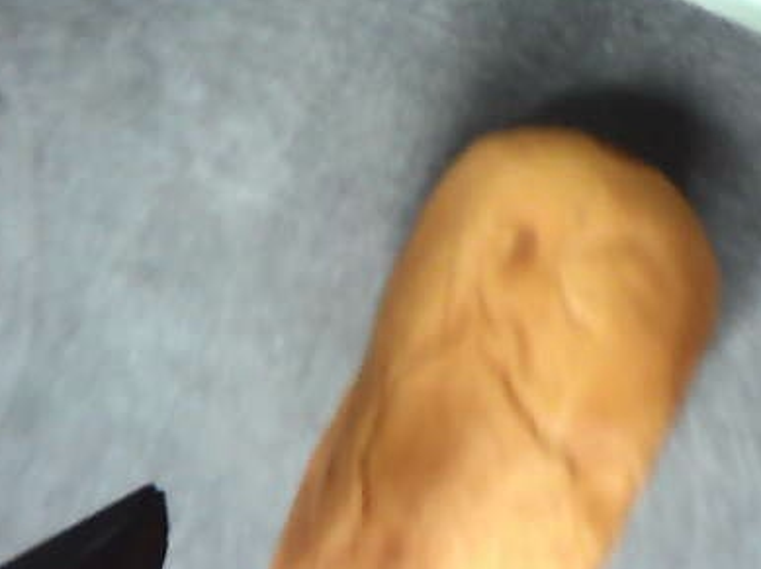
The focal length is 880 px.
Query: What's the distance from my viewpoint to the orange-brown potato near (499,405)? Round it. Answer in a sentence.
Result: It's 12 cm away.
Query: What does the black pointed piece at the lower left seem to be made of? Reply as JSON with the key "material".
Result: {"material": "plastic"}
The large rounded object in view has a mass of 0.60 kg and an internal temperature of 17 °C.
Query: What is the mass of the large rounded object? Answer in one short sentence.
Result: Its mass is 0.60 kg.
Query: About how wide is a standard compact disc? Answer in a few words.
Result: About 12 centimetres
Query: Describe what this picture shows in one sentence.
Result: A blurry close-up shows a rounded, wrinkled orange-brown object that looks like a sweet potato lying on a mottled grey surface, with a black tip at the lower left.
